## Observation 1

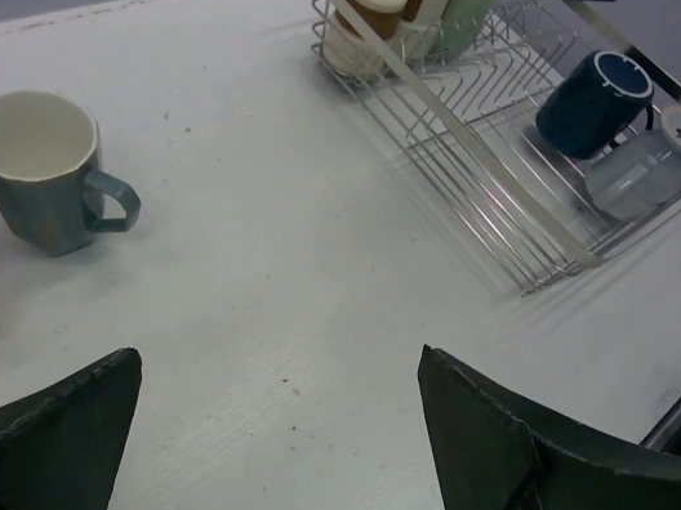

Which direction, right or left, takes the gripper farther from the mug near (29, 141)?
right
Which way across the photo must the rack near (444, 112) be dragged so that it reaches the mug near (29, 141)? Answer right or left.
left
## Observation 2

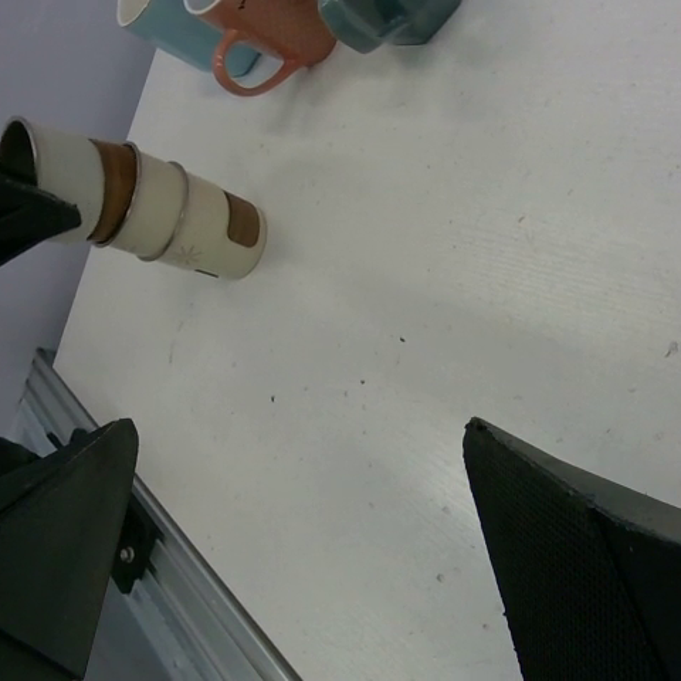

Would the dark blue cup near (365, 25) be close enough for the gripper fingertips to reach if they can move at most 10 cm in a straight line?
no
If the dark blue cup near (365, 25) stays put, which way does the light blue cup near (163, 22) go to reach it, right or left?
right
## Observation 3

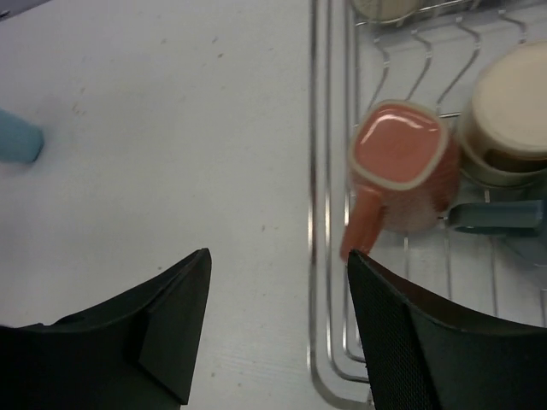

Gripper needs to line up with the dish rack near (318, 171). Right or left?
right
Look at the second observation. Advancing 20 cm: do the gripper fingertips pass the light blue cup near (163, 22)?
no
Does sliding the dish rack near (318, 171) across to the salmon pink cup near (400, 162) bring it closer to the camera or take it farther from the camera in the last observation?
closer
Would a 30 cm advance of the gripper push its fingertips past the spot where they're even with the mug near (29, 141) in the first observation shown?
yes
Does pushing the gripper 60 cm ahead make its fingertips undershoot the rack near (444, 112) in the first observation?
no
